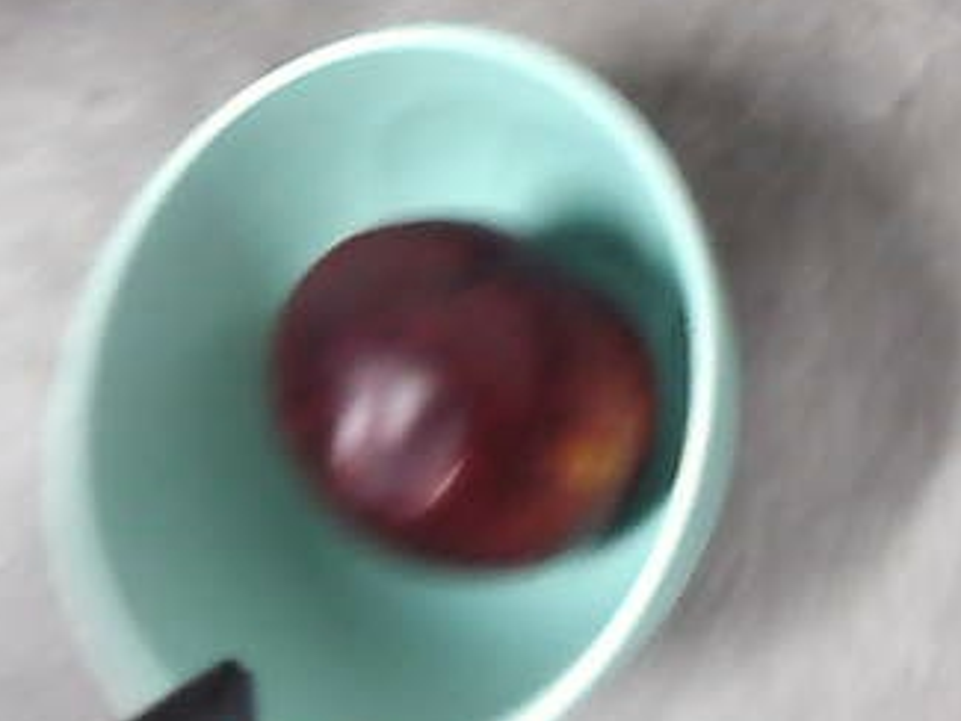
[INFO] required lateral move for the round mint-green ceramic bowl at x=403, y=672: left
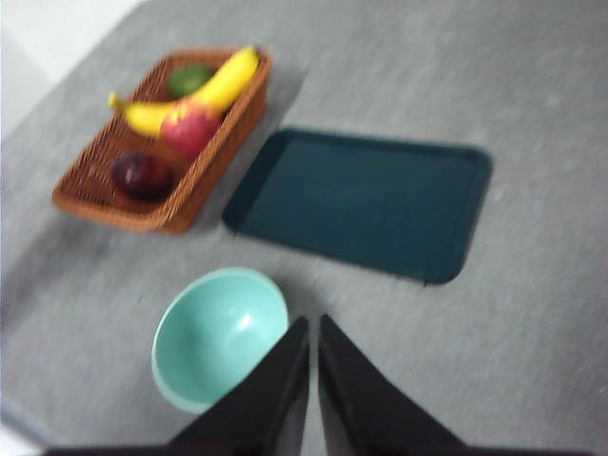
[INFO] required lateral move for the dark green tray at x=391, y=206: right
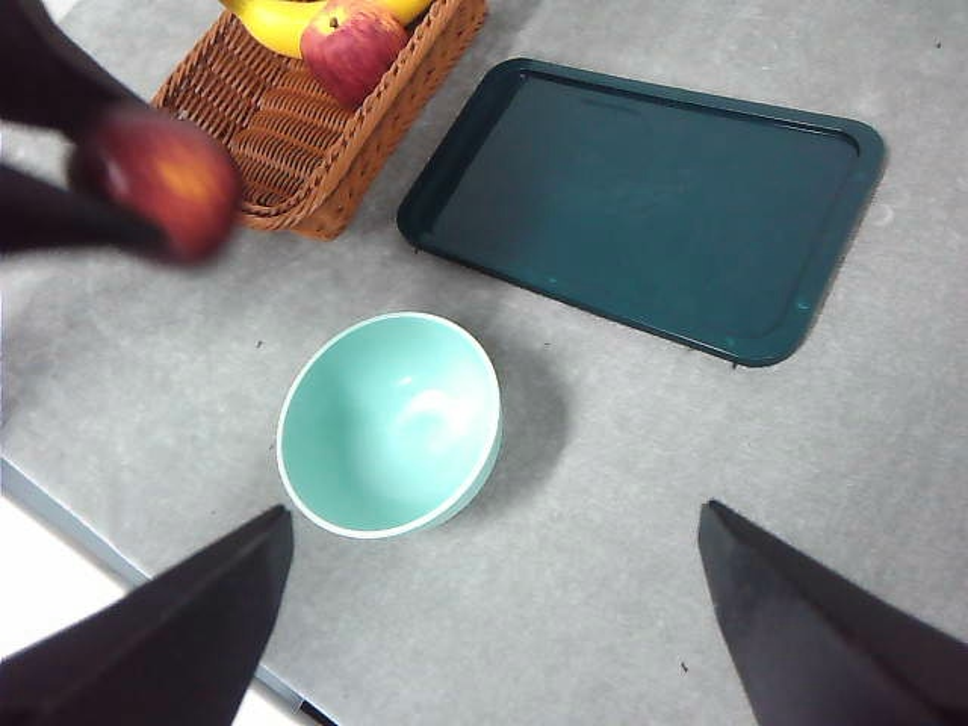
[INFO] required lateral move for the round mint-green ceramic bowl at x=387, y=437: left
